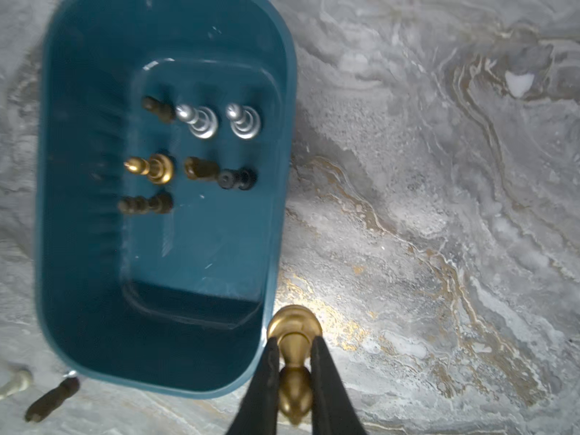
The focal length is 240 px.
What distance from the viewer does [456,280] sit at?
0.663ft

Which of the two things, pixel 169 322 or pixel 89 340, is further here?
pixel 169 322

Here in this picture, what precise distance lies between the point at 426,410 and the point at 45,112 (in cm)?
36.2

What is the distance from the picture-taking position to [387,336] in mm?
213

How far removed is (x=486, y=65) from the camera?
0.187 metres

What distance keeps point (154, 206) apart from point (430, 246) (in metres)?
0.233

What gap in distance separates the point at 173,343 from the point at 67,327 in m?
0.073

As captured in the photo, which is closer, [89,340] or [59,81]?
[59,81]

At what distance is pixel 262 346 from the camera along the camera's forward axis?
0.519 ft

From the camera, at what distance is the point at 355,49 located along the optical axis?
0.646 ft

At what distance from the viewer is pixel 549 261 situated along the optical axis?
192mm

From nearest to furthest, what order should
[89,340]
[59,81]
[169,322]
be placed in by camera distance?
[59,81], [89,340], [169,322]

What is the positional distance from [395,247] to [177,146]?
20.7 centimetres

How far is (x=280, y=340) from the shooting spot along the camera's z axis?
86mm

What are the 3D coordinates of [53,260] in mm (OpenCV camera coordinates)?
(-165, 28, 176)

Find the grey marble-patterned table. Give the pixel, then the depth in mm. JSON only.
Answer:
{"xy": [450, 188], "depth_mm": 197}

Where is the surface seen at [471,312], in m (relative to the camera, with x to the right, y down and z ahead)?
(0.155, 0.075, 0.203)

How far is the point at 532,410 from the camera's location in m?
0.204
